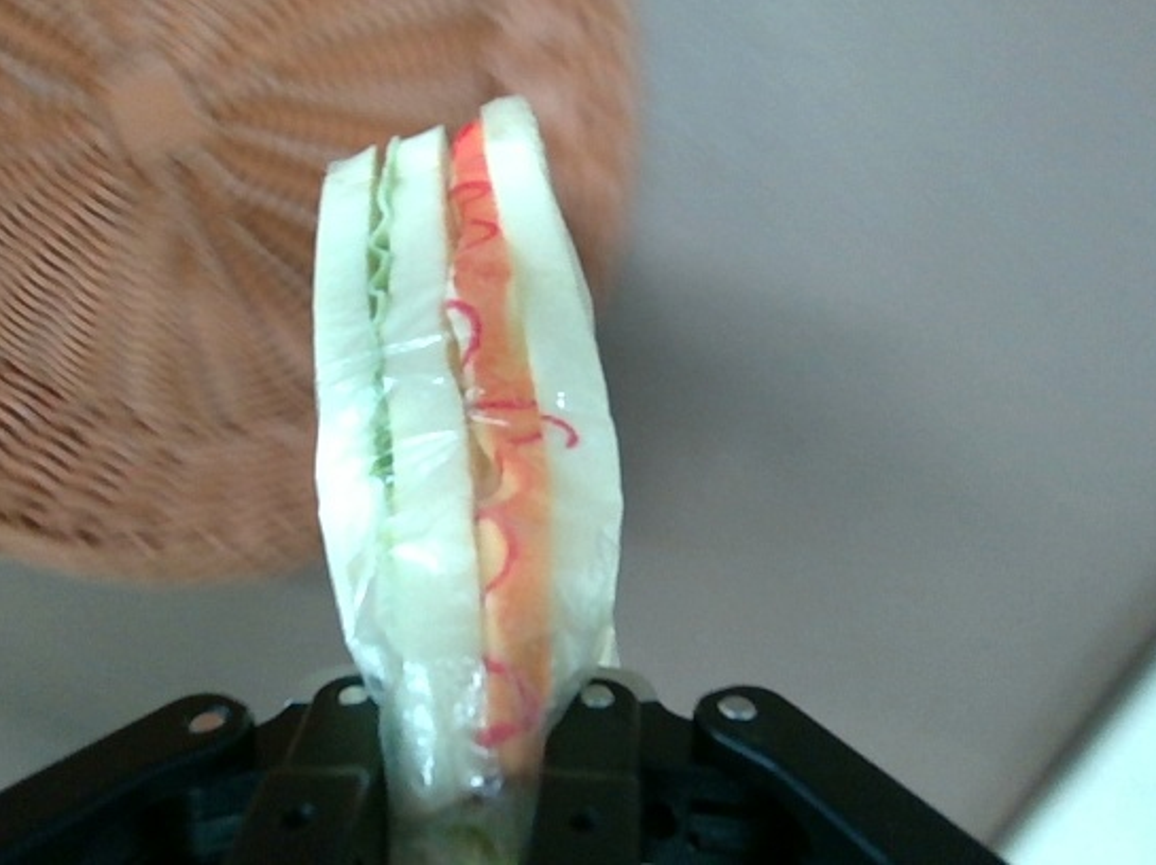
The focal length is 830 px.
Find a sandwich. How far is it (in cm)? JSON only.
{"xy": [465, 486], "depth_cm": 12.0}
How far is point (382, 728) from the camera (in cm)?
11.4
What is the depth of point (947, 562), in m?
0.300
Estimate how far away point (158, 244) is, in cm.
27.5
